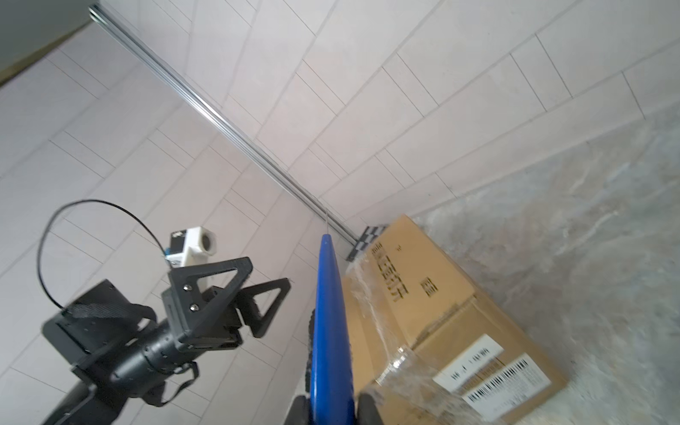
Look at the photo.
Measure how much further back the spot at (285, 381) is relative to the spot at (43, 255). Answer in centimetres. Return JSON. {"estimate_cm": 17}
What is the distance between the blue utility knife at (330, 326) and the spot at (521, 403), measured point to point, in centimetres? Return JSON. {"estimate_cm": 34}
Which has more distance from the camera: the blue utility knife at (330, 326) or the spot at (571, 136)? Return JSON. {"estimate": "spot at (571, 136)"}
Could you estimate how far the spot at (218, 163) is from the camera, in centimetres? Return JSON. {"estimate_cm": 88}
